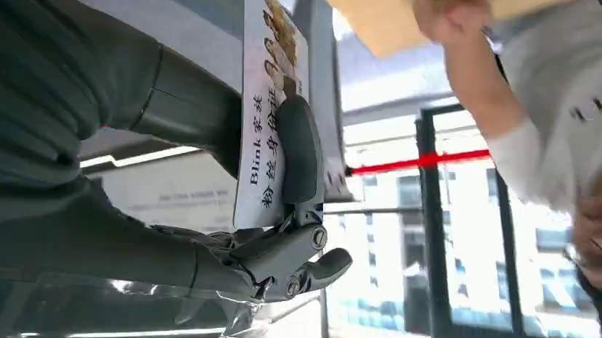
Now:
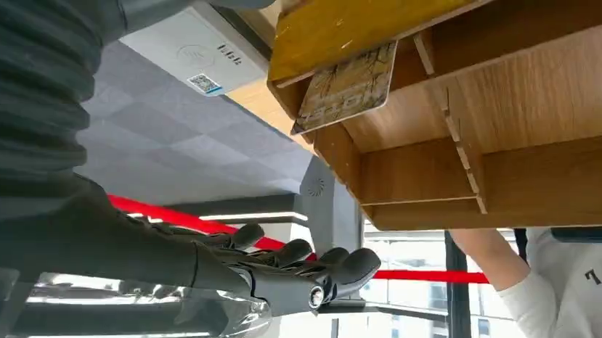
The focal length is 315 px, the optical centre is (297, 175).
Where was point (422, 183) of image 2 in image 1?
out of view
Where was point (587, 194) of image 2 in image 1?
out of view
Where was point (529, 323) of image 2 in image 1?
[520, 172]
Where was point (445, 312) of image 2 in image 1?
[419, 206]
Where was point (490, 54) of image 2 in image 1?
out of view
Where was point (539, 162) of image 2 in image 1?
out of view
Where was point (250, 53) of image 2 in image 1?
out of view
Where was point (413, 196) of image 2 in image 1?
out of view
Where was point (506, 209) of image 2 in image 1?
out of view
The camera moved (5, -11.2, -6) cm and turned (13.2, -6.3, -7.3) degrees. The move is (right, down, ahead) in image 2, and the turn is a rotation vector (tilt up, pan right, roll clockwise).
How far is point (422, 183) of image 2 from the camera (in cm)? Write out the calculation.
Same point in image 1: out of view, so can't triangulate
Estimated depth ≈ 25.4 cm
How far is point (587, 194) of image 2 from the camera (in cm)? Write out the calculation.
Same point in image 1: out of view, so can't triangulate
Estimated depth ≈ 20.4 cm
